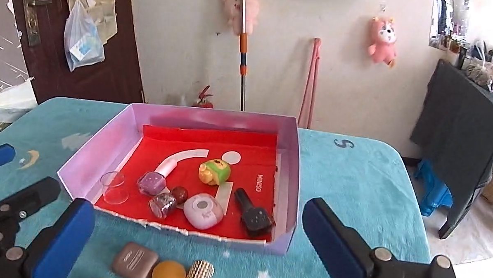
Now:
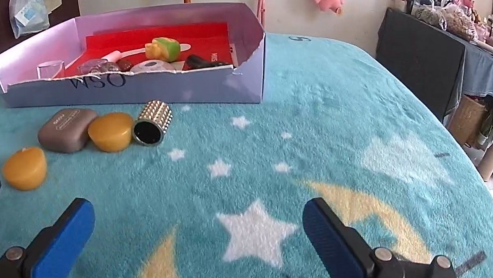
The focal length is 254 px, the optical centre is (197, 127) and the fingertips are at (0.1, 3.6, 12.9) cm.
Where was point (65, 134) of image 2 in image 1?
[134, 275]
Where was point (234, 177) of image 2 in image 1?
out of view
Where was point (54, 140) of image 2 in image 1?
[125, 275]
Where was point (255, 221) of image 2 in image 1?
out of view
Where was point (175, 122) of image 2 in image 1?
[216, 270]
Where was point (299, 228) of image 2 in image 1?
out of view
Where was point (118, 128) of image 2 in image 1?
out of view
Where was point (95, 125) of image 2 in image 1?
[157, 270]
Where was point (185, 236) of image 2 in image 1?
out of view
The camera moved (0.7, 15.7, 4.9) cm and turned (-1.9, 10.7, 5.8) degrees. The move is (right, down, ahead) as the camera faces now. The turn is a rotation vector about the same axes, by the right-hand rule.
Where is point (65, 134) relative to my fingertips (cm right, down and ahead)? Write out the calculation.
Match in image 1: (134, 275)
Lens distortion: too large to triangulate
Depth by eye ~ 17.9 cm
Right of the camera ~ -10.3 cm
Down from the camera ~ 0.5 cm
From the fingertips = (right, down, depth) - fingertips = (-10.3, 0.5, 17.9) - (0.1, 3.6, 12.9) = (-10.4, -3.1, 5.0) cm
Between the fingers? no
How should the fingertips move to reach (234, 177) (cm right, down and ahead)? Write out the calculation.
Match in image 1: out of view, so can't triangulate
Depth by eye ~ 15.8 cm
Right of the camera = (x - centre x) * depth / focal length = (234 - 197) * 15.8 / 254 = 2.3 cm
Down from the camera = (y - centre y) * depth / focal length = (177 - 127) * 15.8 / 254 = 3.1 cm
From the fingertips = (right, down, depth) - fingertips = (2.3, 3.1, 15.8) - (0.1, 3.6, 12.9) = (2.2, -0.5, 2.9) cm
Between the fingers? no
